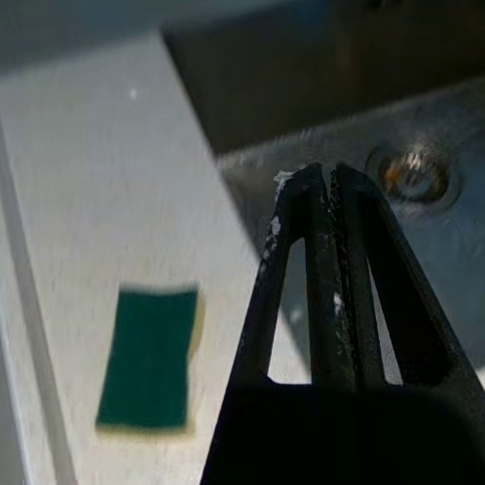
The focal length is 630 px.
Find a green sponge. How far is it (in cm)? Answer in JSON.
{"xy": [148, 357], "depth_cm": 43.3}
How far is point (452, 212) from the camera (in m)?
0.732
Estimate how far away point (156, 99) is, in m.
0.583
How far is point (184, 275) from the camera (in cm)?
47.8
